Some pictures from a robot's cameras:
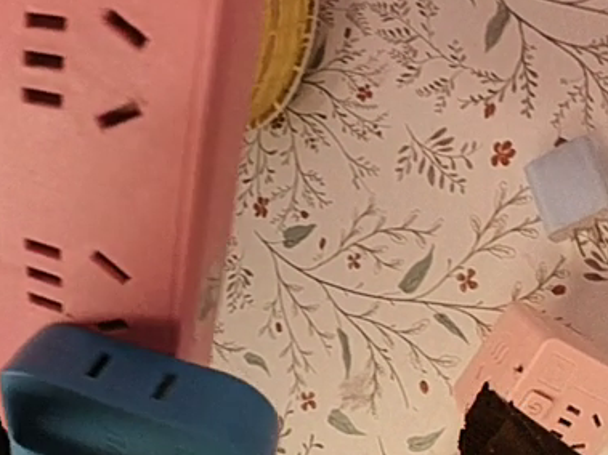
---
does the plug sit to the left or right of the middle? Left.
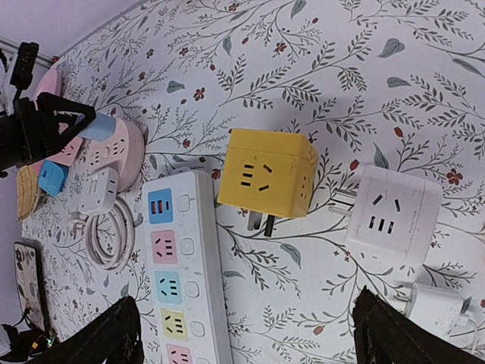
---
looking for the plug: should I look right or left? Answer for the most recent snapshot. Right.
